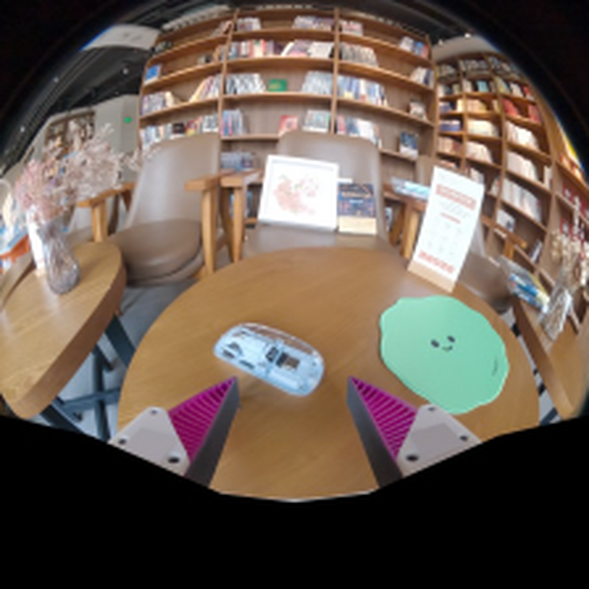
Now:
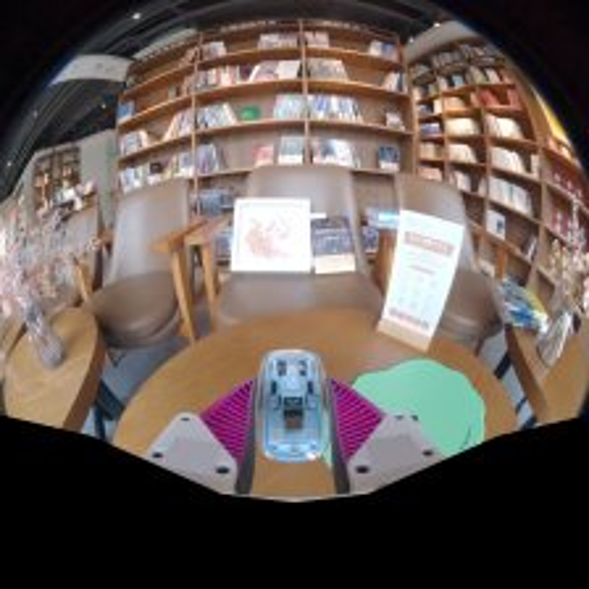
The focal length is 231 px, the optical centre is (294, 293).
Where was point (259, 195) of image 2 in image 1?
[290, 155]
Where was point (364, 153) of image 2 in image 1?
[385, 136]
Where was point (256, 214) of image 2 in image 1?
[286, 171]
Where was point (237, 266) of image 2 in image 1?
[265, 216]
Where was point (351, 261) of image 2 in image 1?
[372, 225]
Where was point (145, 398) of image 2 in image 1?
[182, 305]
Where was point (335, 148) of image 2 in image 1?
[359, 127]
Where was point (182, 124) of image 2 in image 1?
[210, 89]
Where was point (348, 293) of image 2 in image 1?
[370, 250]
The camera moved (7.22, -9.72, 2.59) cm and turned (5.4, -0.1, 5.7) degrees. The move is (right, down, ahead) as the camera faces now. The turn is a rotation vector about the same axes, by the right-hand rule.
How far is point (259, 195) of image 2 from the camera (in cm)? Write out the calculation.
Same point in image 1: (290, 155)
Lens distortion: too large to triangulate
Estimated depth ~ 87.6 cm
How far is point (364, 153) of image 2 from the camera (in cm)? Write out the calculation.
Same point in image 1: (385, 136)
Lens distortion: too large to triangulate
Estimated depth ~ 168.2 cm
